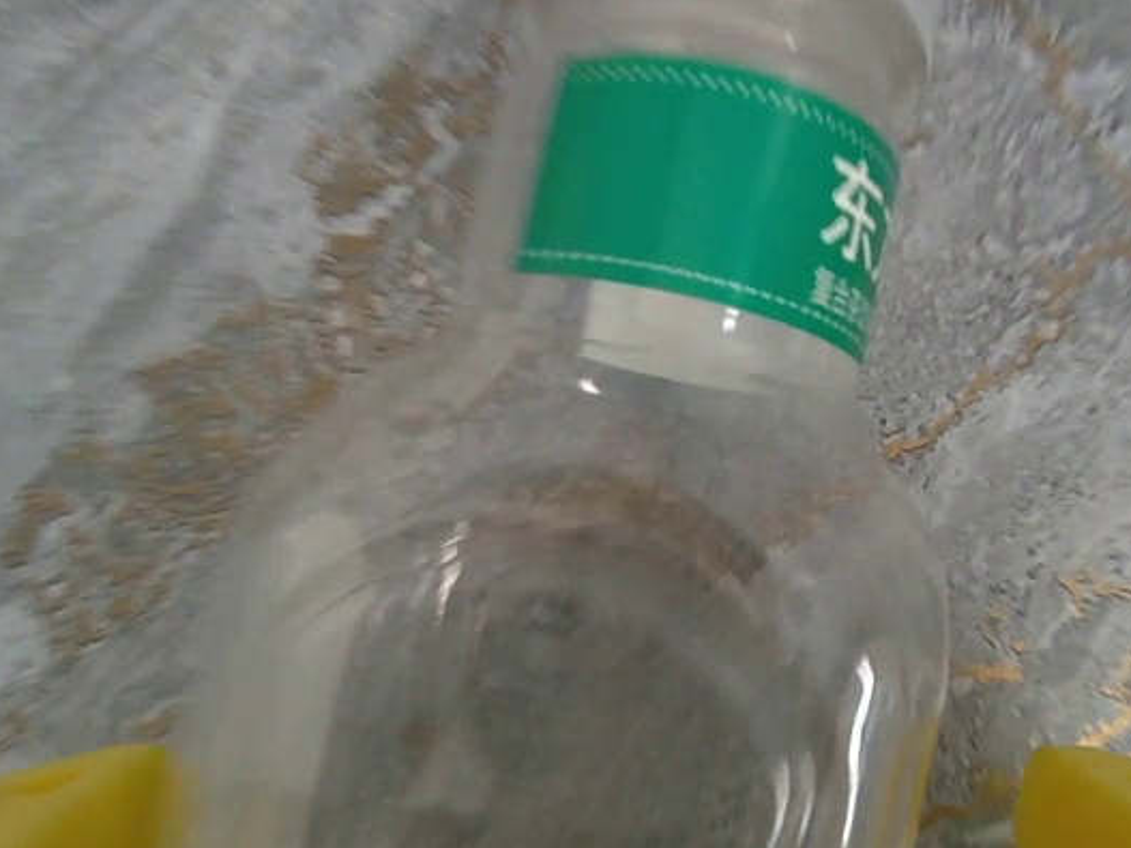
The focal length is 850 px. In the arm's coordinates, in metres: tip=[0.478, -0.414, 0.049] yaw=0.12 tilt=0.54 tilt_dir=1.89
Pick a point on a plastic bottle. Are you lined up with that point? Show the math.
Plastic bottle: pixel (580, 638)
Where the gripper would land: (616, 752)
Error right in the image ≈ -0.004 m
Error up in the image ≈ 0.015 m
Image right, in the arm's axes = (cos(yaw), sin(yaw)) = (cos(0.12), sin(0.12)) = (0.993, 0.120)
Image up, in the arm's axes = (-sin(yaw), cos(yaw)) = (-0.120, 0.993)
Move = error right × image right + error up × image up = -0.004 × (0.993, 0.120) + 0.015 × (-0.120, 0.993) = (-0.006, 0.014) m
New position = tip + move = (0.478, -0.414) + (-0.006, 0.014) = (0.472, -0.400) m
Length of the move = √((-0.006)² + 0.014²) = 0.015 m
Lined up (within 0.02 m)? 0.015 < 0.02, so yes
